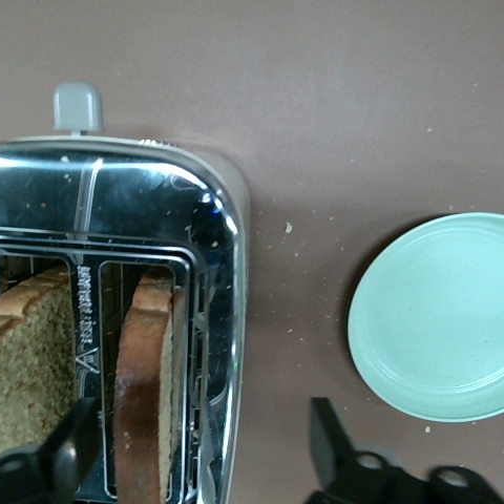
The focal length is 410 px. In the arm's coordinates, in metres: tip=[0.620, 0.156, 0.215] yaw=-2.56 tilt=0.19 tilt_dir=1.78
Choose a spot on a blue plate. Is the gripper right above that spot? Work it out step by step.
Blue plate: at (456, 315)
Going straight down, the gripper lands at: (215, 358)
Gap right in the image: about 0.204 m
Gap up in the image: about -0.053 m (as if seen from straight overhead; perspective puts the point's pixel above the landing spot)
Image right, in the arm's axes = (cos(yaw), sin(yaw)) = (cos(-2.56), sin(-2.56)) = (-0.836, -0.549)
Image up, in the arm's axes = (-sin(yaw), cos(yaw)) = (0.549, -0.836)
Move = gap right * image right + gap up * image up = 0.204 * (-0.836, -0.549) + (-0.053) * (0.549, -0.836) = (-0.200, -0.068) m
Target = tip + move = (0.620, 0.156) + (-0.200, -0.068) = (0.420, 0.088) m
Distance to move = sqrt((-0.200)^2 + (-0.068)^2) = 0.211 m
Lined up (within 0.02 m)? 0.211 >= 0.02, so no
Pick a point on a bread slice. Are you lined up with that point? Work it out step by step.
Bread slice: at (144, 431)
Going straight down, the gripper lands at: (215, 358)
Gap right in the image: about -0.025 m
Gap up in the image: about -0.010 m
Image right, in the arm's axes = (cos(yaw), sin(yaw)) = (cos(-2.56), sin(-2.56)) = (-0.836, -0.549)
Image up, in the arm's axes = (-sin(yaw), cos(yaw)) = (0.549, -0.836)
Move = gap right * image right + gap up * image up = -0.025 * (-0.836, -0.549) + (-0.010) * (0.549, -0.836) = (0.015, 0.022) m
Target = tip + move = (0.620, 0.156) + (0.015, 0.022) = (0.635, 0.178) m
Distance to move = sqrt(0.015^2 + 0.022^2) = 0.027 m
Lined up (within 0.02 m)? 0.027 >= 0.02, so no
